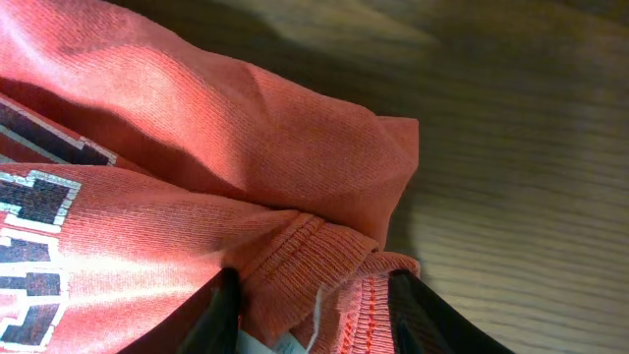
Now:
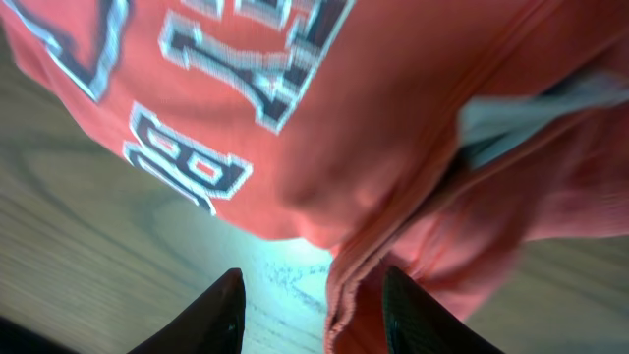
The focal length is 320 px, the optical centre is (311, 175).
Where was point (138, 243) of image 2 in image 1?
out of view
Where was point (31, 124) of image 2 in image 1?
out of view
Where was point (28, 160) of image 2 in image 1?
out of view
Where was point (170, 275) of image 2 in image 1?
out of view
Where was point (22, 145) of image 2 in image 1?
out of view
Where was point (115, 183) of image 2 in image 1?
out of view
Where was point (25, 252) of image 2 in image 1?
out of view
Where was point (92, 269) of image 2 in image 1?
out of view
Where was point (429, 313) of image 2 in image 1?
on the gripper
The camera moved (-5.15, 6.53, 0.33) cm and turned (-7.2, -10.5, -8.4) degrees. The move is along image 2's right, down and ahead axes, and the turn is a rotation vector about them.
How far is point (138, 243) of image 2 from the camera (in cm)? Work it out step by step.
Match in image 1: out of view, so can't triangulate
Depth ≈ 19.6 cm
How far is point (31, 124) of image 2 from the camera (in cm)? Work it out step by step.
Match in image 1: out of view, so can't triangulate
Depth ≈ 18.5 cm
